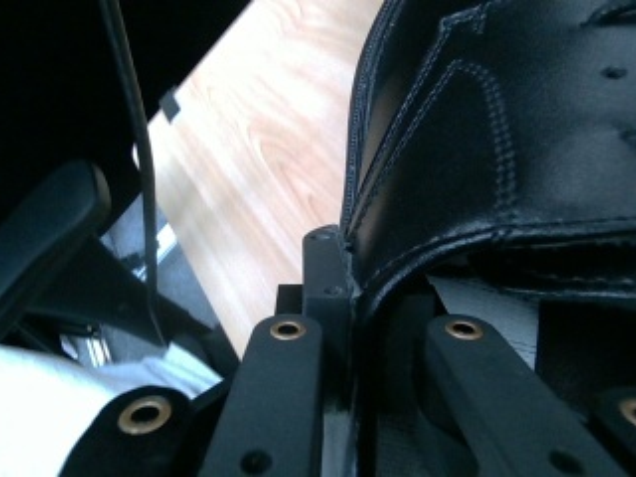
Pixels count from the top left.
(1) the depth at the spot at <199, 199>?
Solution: 16.8 inches.
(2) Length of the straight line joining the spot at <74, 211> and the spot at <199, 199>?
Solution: 4.3 inches.
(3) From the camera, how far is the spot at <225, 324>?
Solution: 14.1 inches.
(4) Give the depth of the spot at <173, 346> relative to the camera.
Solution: 16.0 inches.
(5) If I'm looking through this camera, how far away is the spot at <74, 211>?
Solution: 14.4 inches.
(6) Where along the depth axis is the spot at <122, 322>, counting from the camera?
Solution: 19.4 inches.
